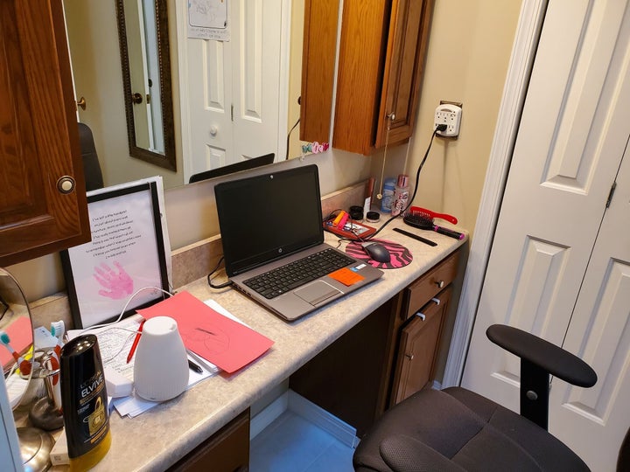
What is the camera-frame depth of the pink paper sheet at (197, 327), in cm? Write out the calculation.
Opposite edges: (157, 303), (254, 361)
Physical span across the view ≈ 26.5 cm
Span in pixels = sqrt((254 - 157)^2 + (361 - 303)^2) = 113 px
Focal length ≈ 450 px
Distance = focal length * physical span / span in pixels = 450 * 26.5 / 113 = 105.5 cm
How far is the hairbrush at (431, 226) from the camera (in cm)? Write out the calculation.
Opposite edges: (403, 217), (464, 234)
Physical span across the view ≈ 24.7 cm
Span in pixels = sqrt((464 - 403)^2 + (234 - 217)^2) = 63 px
Distance = focal length * physical span / span in pixels = 450 * 24.7 / 63 = 176.4 cm
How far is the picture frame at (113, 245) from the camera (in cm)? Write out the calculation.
Opposite edges: (112, 186), (112, 320)
Physical span across the view ≈ 32.5 cm
Span in pixels = 320 - 186 = 134 px
Distance = focal length * physical span / span in pixels = 450 * 32.5 / 134 = 109.1 cm
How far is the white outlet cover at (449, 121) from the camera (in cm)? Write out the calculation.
Opposite edges: (448, 102), (448, 137)
Physical span across the view ≈ 13.1 cm
Span in pixels = 137 - 102 = 35 px
Distance = focal length * physical span / span in pixels = 450 * 13.1 / 35 = 168.4 cm
